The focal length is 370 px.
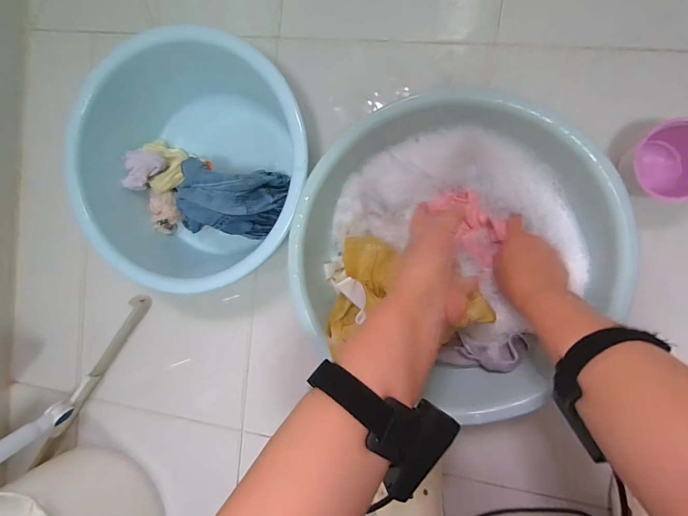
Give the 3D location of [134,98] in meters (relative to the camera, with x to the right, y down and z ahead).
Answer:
(-0.280, -0.213, 0.499)

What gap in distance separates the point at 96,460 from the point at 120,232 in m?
0.379

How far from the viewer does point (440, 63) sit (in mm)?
520

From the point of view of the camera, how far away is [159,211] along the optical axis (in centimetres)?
56.5

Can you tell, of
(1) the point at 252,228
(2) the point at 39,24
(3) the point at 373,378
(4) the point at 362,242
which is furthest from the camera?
(2) the point at 39,24

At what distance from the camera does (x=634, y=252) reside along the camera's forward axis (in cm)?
36.9

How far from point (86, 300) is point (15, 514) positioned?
295mm

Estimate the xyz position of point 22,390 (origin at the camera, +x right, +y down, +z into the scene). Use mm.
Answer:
(-573, 237, 665)

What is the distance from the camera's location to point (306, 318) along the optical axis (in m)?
0.435

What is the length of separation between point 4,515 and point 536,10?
0.944m

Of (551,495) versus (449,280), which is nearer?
(449,280)

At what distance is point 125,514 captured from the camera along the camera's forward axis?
53.1 cm

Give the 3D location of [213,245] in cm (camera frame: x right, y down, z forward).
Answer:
(-20.1, -1.9, 57.7)

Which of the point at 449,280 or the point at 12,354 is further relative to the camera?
the point at 12,354

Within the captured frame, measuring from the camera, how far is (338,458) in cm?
23.0

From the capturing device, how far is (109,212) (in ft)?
1.653

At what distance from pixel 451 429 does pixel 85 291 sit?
615 millimetres

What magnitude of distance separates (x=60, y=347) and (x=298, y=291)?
19.56 inches

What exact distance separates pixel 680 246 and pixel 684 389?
1.147 ft

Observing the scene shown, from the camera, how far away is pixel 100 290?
2.040ft

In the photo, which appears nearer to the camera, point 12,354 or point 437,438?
point 437,438

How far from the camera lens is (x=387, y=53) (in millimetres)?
528

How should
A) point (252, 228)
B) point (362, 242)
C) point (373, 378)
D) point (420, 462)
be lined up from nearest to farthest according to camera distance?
1. point (373, 378)
2. point (420, 462)
3. point (362, 242)
4. point (252, 228)
